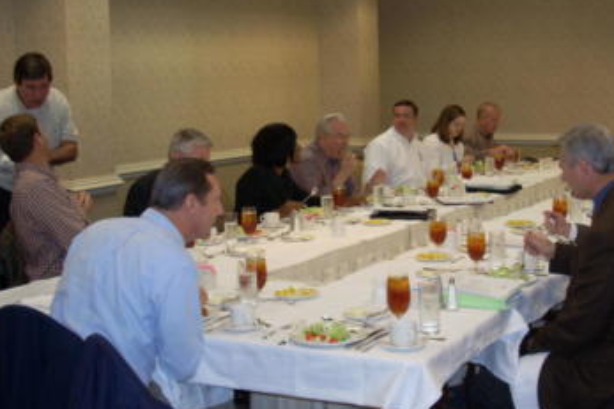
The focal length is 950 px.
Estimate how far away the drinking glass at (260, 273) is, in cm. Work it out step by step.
Opposite edges: (258, 253), (261, 290)
True size ~ 13.7 cm
Size in pixels = sqrt((261 - 258)**2 + (290 - 253)**2) = 37 px
Distance = focal length * true size / size in pixels = 950 * 13.7 / 37 = 351.8 cm
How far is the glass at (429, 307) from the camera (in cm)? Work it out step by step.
Opposite edges: (428, 277), (431, 337)
True size ~ 19.9 cm
Size in pixels = sqrt((431 - 428)**2 + (337 - 277)**2) = 60 px
Distance = focal length * true size / size in pixels = 950 * 19.9 / 60 = 315.1 cm
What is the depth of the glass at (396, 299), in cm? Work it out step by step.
Opposite edges: (398, 274), (398, 317)
True size ~ 14.3 cm
Size in pixels = 317 - 274 = 43 px
Distance = focal length * true size / size in pixels = 950 * 14.3 / 43 = 315.9 cm
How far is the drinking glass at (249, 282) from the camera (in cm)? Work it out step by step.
Opposite edges: (245, 260), (248, 299)
True size ~ 14.3 cm
Size in pixels = sqrt((248 - 245)**2 + (299 - 260)**2) = 39 px
Distance = focal length * true size / size in pixels = 950 * 14.3 / 39 = 348.3 cm
